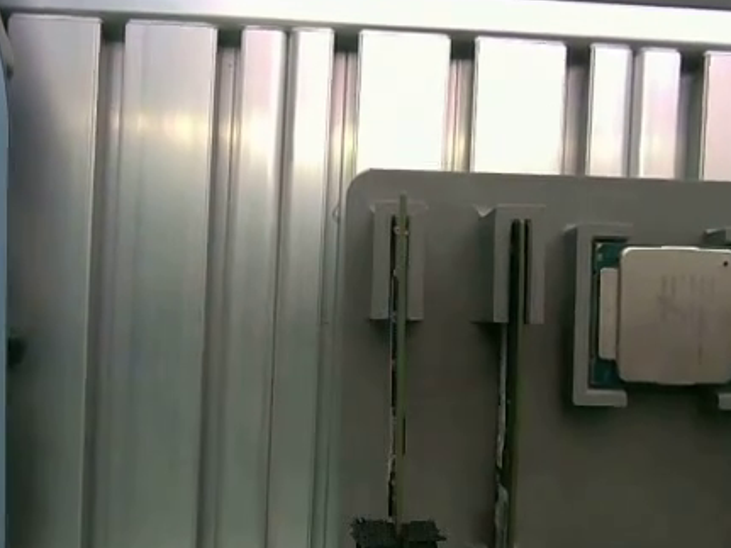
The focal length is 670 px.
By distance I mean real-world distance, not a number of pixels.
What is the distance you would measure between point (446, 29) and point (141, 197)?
0.119 m

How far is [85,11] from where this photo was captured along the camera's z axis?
0.234m

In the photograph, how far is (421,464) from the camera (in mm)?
217

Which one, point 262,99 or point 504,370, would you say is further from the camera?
point 262,99

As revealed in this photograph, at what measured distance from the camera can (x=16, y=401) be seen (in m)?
0.224

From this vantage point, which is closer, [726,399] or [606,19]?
[726,399]

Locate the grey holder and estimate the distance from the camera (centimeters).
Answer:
(643, 503), 21.7 centimeters

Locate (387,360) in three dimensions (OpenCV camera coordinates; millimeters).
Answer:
(7, 29, 222)

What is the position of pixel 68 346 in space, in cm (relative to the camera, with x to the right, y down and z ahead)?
(-10.1, 2.5, 22.6)

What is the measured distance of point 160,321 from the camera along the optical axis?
0.228 metres

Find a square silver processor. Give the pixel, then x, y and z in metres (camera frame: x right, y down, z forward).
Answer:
(670,316), at (0.096, 0.013, 0.208)

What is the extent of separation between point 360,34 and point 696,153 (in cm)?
12.4

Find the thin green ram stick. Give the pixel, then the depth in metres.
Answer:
(399, 341), 0.207 metres

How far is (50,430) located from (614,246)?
0.198m

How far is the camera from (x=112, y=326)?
0.228 metres

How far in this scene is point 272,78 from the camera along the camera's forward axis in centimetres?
23.4

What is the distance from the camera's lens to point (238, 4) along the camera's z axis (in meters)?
0.235

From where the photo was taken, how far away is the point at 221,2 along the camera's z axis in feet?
0.771

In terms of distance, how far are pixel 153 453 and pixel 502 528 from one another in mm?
120
